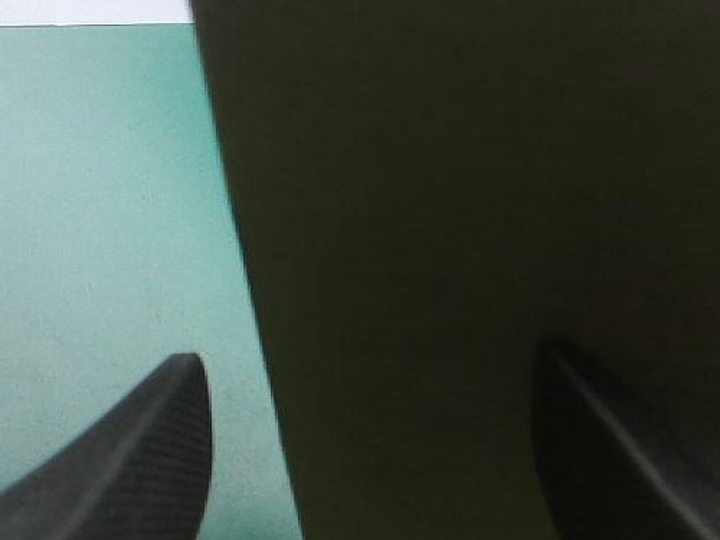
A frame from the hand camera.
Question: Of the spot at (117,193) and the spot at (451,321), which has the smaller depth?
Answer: the spot at (451,321)

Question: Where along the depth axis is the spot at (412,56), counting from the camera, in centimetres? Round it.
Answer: 10 cm

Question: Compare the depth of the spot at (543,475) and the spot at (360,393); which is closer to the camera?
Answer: the spot at (543,475)

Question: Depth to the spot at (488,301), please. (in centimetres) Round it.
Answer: 12 cm

